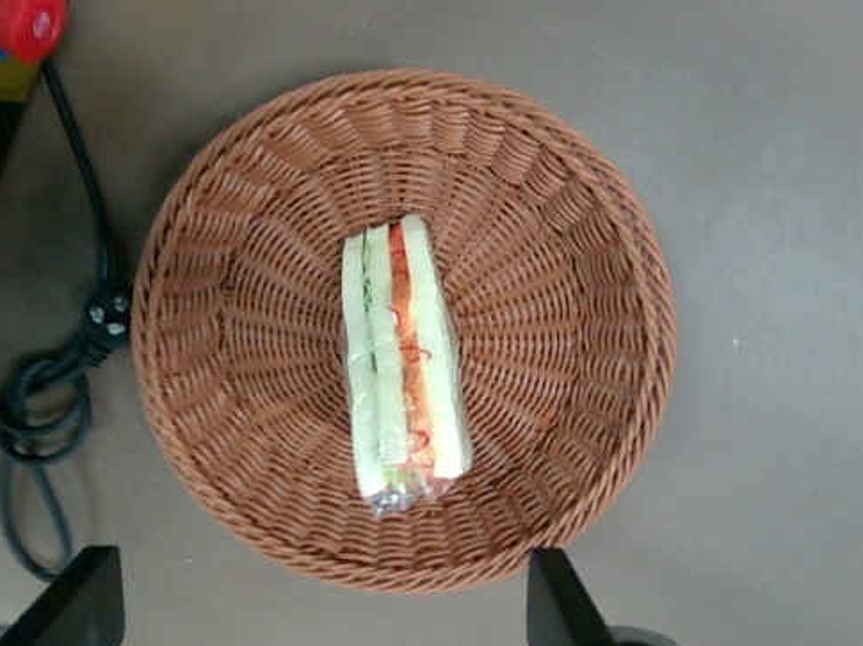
The round reddish-brown wicker basket at x=217, y=255 measures 29.0cm across.
The segment joining the round reddish-brown wicker basket at x=217, y=255 and the red button at x=4, y=6 has a length of 15.6cm.
Of the red button at x=4, y=6 and the round reddish-brown wicker basket at x=217, y=255, the one with the larger depth is the round reddish-brown wicker basket.
